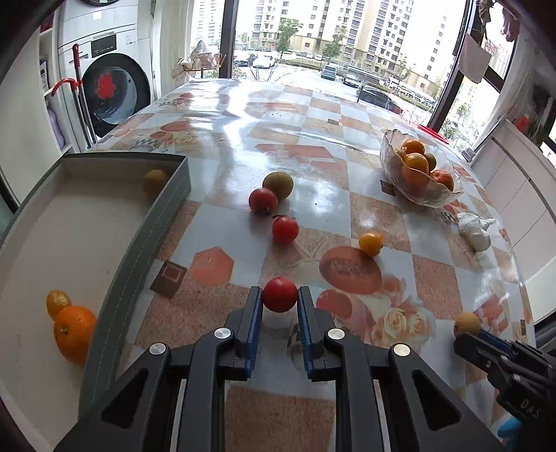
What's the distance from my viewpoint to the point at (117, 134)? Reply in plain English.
It's roughly 24 centimeters from the lens.
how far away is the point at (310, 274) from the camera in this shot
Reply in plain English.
15 centimeters from the camera.
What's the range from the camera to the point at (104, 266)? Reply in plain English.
It's about 12 centimeters away.
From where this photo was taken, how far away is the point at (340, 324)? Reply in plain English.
Close to 13 centimeters.
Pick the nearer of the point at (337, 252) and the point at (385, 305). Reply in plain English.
The point at (385, 305) is closest.
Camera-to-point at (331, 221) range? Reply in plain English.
Roughly 18 centimeters from the viewpoint.
